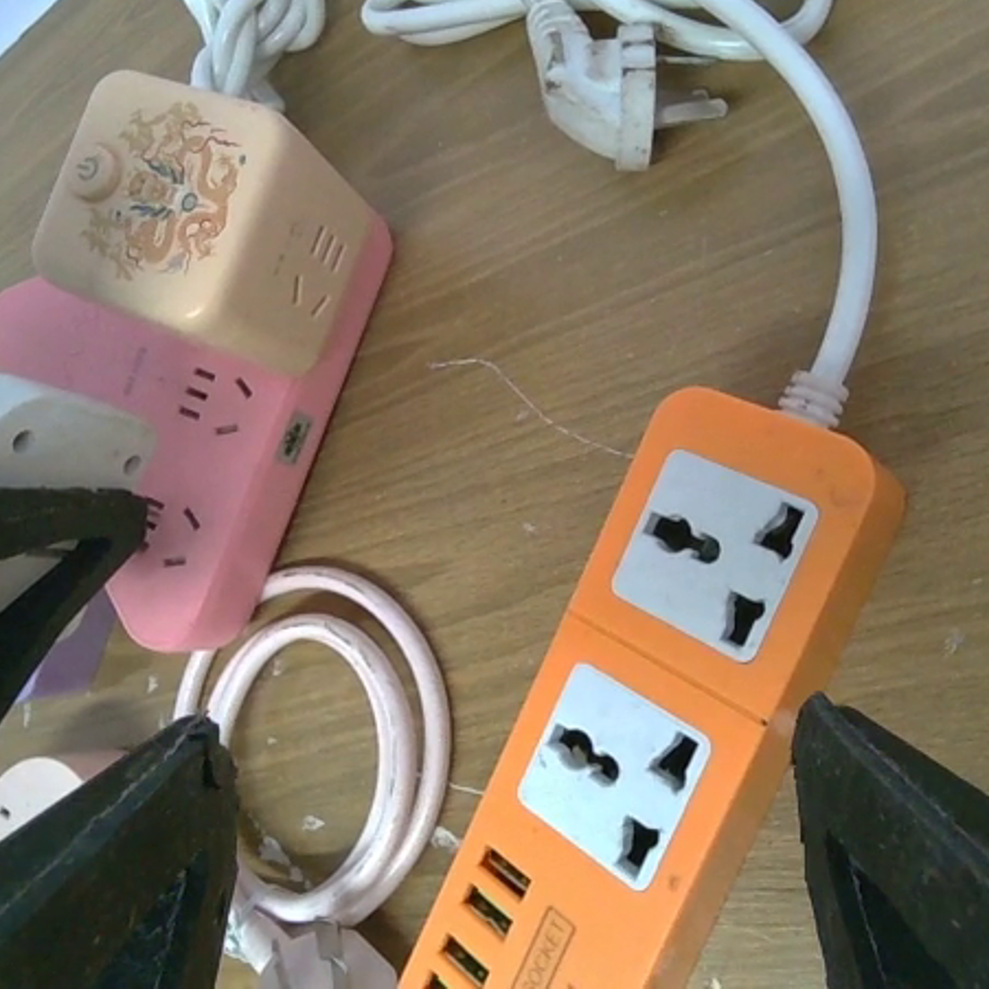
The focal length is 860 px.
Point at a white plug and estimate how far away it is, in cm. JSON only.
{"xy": [599, 84], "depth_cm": 21.0}
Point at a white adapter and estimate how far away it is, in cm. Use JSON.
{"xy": [9, 430], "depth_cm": 18.8}
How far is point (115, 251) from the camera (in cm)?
20.1
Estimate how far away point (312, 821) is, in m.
0.255
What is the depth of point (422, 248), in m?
0.276
